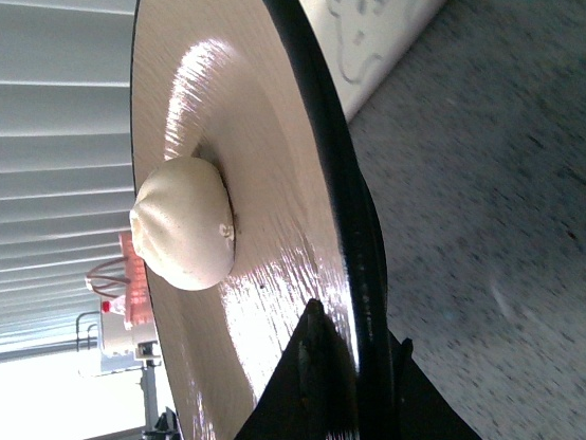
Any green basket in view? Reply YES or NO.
NO
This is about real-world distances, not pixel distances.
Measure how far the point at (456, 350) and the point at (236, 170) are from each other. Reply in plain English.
My estimate is 13.9 cm.
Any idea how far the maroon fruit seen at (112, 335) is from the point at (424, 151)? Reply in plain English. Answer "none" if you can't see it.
none
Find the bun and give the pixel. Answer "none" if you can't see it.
(183, 223)
